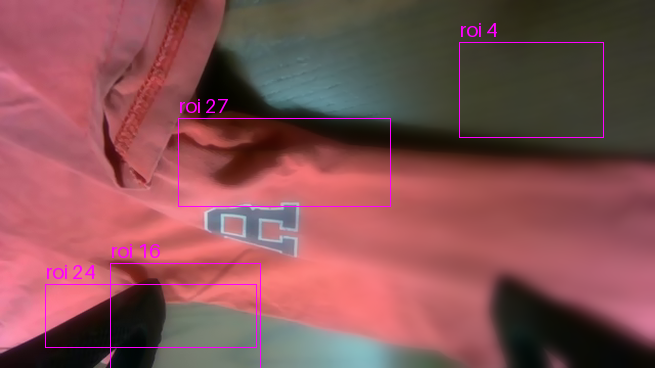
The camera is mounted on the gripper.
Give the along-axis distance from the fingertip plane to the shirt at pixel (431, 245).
0.092 m
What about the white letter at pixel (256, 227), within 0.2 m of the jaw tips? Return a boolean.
true
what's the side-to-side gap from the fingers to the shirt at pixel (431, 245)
0.063 m to the right
